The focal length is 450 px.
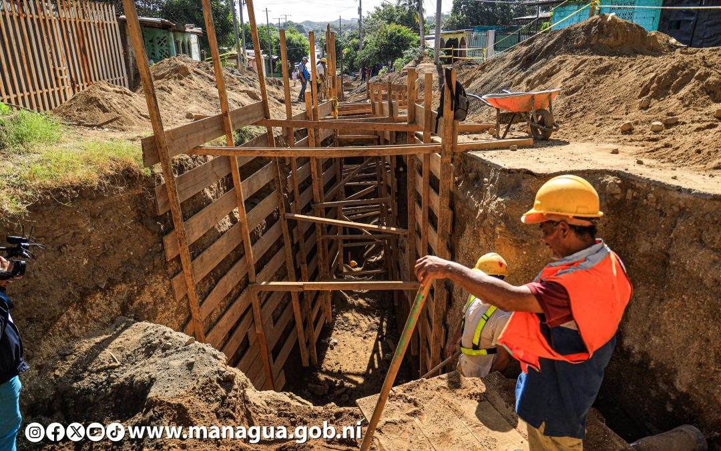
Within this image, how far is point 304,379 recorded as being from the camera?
24.8 ft

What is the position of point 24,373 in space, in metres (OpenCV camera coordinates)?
(-2.39, 1.05, 3.16)

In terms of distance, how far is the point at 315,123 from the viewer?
6457 millimetres

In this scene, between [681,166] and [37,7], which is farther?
[37,7]

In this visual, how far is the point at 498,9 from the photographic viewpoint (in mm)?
54656

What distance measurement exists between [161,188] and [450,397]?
3217 millimetres

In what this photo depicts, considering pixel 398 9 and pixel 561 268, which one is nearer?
pixel 561 268

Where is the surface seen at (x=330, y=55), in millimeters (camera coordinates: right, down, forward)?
(-777, -4433, 11648)

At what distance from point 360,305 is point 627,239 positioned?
6640mm

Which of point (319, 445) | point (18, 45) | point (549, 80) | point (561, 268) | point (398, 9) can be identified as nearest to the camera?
point (561, 268)

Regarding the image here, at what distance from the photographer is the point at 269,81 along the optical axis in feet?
72.1

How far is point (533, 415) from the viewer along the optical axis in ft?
7.72

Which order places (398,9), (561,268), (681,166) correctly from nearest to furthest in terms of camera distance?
(561,268) < (681,166) < (398,9)

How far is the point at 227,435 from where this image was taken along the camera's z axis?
2951mm

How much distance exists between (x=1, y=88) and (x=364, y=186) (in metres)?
7.56

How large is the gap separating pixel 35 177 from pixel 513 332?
3941mm

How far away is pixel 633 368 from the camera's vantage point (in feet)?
12.6

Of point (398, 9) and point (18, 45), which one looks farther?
point (398, 9)

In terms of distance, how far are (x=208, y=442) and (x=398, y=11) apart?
6140 cm

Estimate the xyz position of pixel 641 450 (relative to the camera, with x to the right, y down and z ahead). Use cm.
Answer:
(186, 149, 295)

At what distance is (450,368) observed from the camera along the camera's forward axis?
550 cm

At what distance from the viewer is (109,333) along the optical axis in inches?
145

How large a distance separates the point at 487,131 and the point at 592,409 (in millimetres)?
6502
